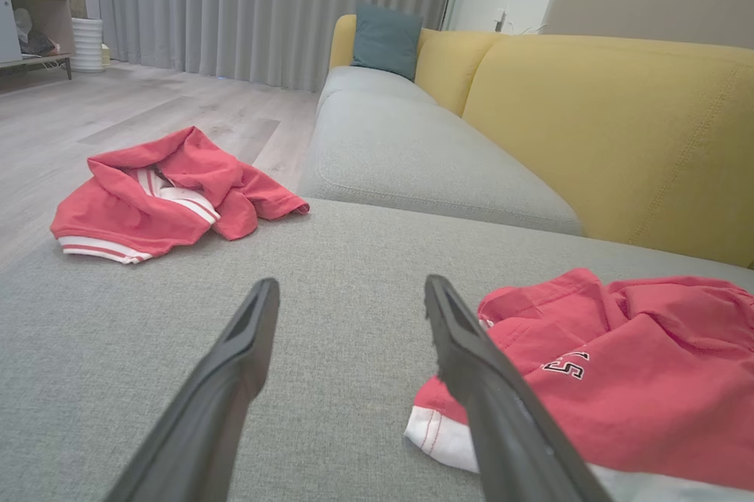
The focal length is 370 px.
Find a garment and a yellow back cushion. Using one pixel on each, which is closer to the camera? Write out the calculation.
Garment: at (170, 188), depth ≈ 38.2 cm
Yellow back cushion: at (673, 133), depth ≈ 60.6 cm
Depths: 38.2 < 60.6
Closer to the camera: garment
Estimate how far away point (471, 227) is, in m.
0.48
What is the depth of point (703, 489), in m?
0.21
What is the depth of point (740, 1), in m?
0.78
